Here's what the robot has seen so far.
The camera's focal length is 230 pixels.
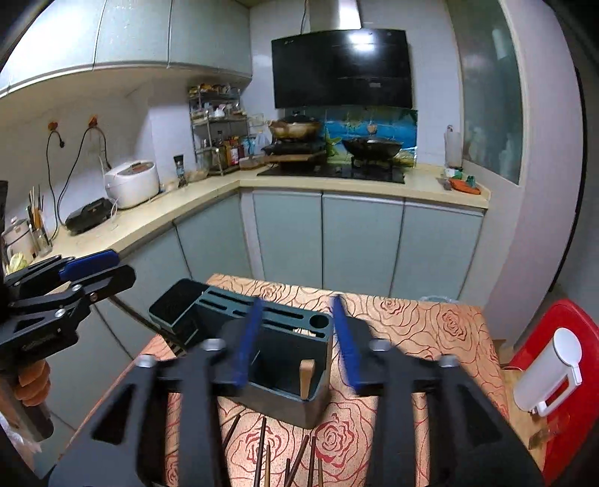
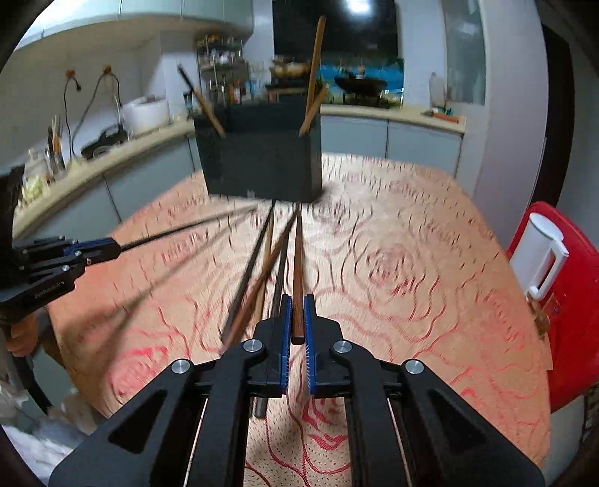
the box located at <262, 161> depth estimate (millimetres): 334
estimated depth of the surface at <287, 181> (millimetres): 343
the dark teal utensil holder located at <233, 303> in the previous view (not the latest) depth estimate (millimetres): 240
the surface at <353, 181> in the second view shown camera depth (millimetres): 432
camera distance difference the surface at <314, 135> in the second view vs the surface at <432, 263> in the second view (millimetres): 70
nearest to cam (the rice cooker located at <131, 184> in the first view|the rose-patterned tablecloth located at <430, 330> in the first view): rose-patterned tablecloth
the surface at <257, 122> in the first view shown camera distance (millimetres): 1498
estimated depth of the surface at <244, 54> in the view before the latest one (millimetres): 1184
